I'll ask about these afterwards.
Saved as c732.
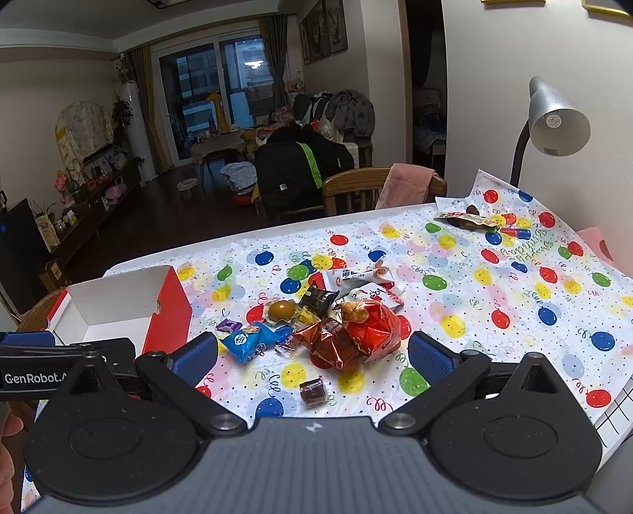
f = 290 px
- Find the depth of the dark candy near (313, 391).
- 34.4 centimeters
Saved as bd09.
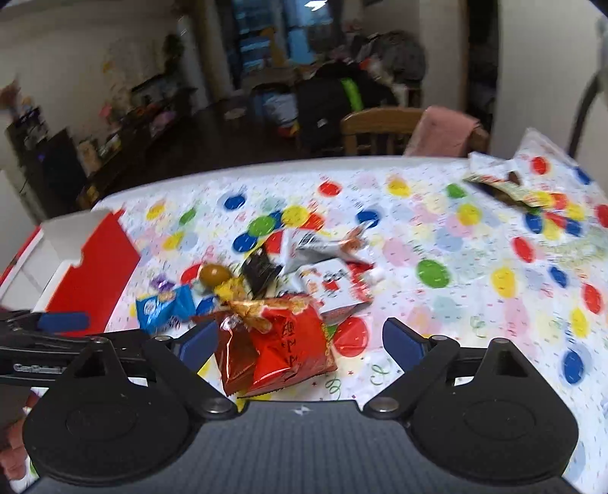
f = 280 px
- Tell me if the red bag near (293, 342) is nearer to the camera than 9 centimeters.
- No
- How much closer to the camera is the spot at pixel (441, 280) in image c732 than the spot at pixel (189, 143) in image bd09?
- 238.8 centimeters
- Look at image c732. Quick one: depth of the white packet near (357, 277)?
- 50.7 centimeters
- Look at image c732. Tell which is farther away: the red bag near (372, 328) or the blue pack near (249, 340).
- The blue pack
